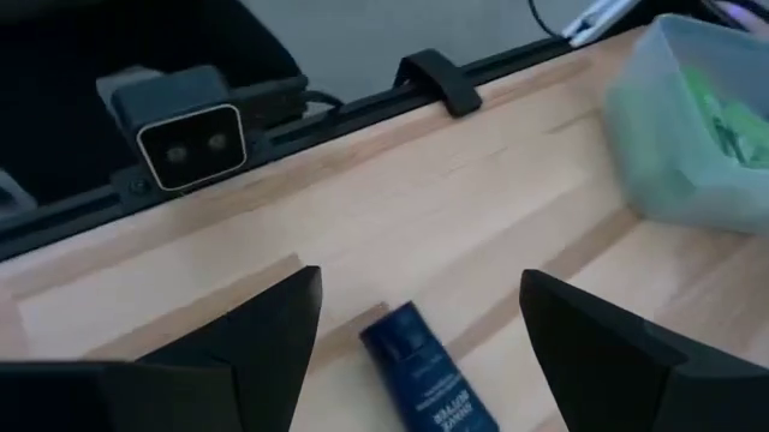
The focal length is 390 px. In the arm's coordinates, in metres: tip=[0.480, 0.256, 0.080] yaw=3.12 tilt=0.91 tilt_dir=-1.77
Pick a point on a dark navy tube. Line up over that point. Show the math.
Dark navy tube: at (436, 400)
Where the gripper would land: (374, 339)
Gap right in the picture: about 0.026 m
Gap up in the picture: about -0.022 m
Picture right, in the arm's axes = (cos(yaw), sin(yaw)) = (cos(3.12), sin(3.12)) = (-1.000, 0.022)
Picture up, in the arm's axes = (-sin(yaw), cos(yaw)) = (-0.022, -1.000)
Move = gap right * picture right + gap up * picture up = 0.026 * (-1.000, 0.022) + (-0.022) * (-0.022, -1.000) = (-0.026, 0.023) m
New position = tip + move = (0.480, 0.256) + (-0.026, 0.023) = (0.454, 0.279) m
Distance to move = sqrt((-0.026)^2 + 0.023^2) = 0.035 m
Lined up before moving (within 0.02 m)? 0.035 >= 0.02, so no
